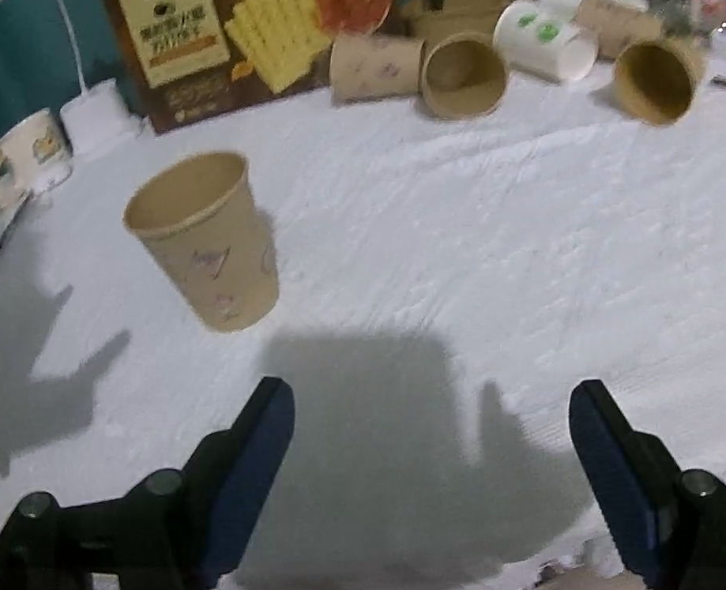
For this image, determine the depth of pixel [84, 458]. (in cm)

23.5 cm

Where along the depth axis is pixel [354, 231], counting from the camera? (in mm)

315 mm

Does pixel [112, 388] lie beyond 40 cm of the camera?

no

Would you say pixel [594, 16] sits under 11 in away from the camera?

no

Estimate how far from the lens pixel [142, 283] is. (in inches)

13.2 in

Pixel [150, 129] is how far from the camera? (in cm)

58.2 cm

